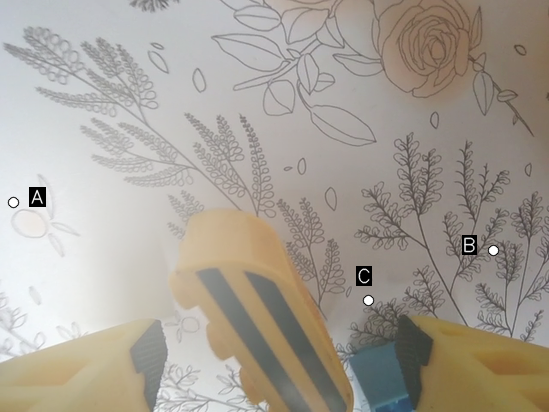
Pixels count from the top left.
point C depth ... 4.3 inches
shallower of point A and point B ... point A
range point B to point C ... 1.8 inches
